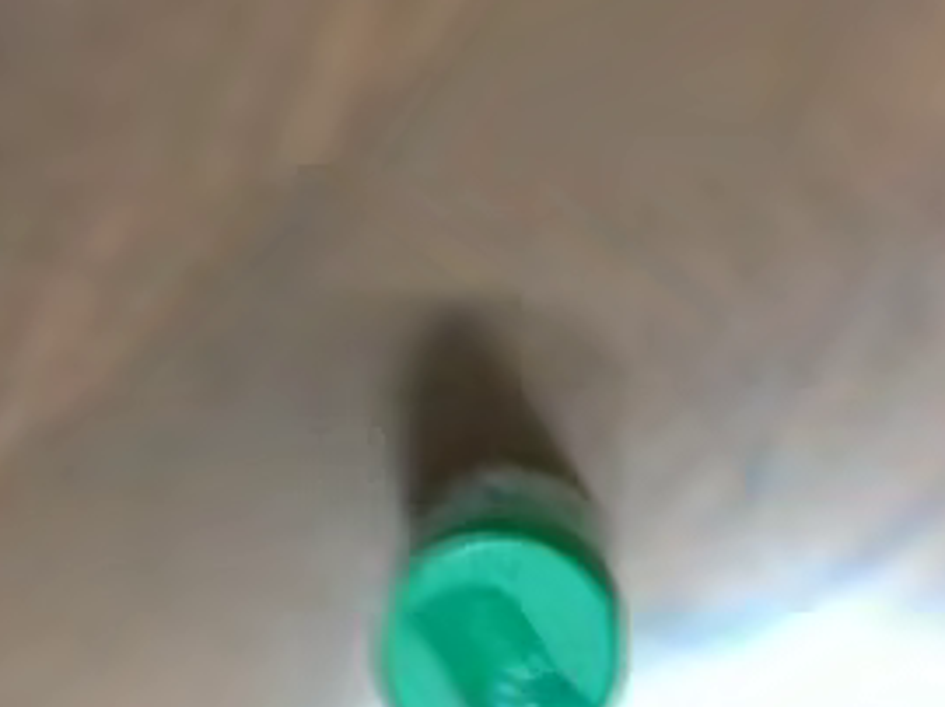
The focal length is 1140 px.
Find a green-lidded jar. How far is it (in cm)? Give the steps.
Location: (502, 631)
Opposite edges: (395, 589), (621, 651)
Apparent size = sqrt((621 - 395)**2 + (651 - 589)**2) = 234 px
Physical size ~ 6.1 cm
Distance = focal length * physical size / apparent size = 1140 * 6.1 / 234 = 29.7 cm
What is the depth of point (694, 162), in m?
0.365
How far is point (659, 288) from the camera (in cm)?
37.0
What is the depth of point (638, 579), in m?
0.381
